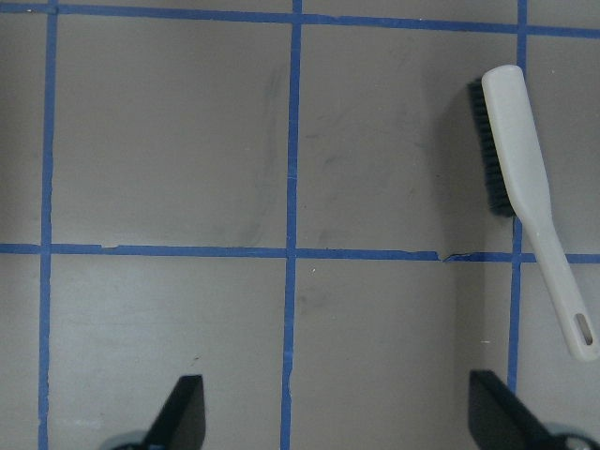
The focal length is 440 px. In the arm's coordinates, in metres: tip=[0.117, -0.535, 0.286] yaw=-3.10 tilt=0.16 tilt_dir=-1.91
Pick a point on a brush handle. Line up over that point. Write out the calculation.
Brush handle: pixel (577, 332)
Going straight down, the gripper lands at: (299, 296)
Offset right in the image ~ 0.232 m
Offset up in the image ~ -0.027 m
Image right, in the arm's axes = (cos(yaw), sin(yaw)) = (cos(-3.10), sin(-3.10)) = (-0.999, -0.042)
Image up, in the arm's axes = (-sin(yaw), cos(yaw)) = (0.042, -0.999)
Move = offset right * image right + offset up * image up = 0.232 * (-0.999, -0.042) + (-0.027) * (0.042, -0.999) = (-0.233, 0.017) m
Target = tip + move = (0.117, -0.535) + (-0.233, 0.017) = (-0.116, -0.518) m
Length of the move = sqrt((-0.233)**2 + 0.017**2) = 0.234 m
Lined up before the move (within 0.02 m)? 0.234 >= 0.02, so no
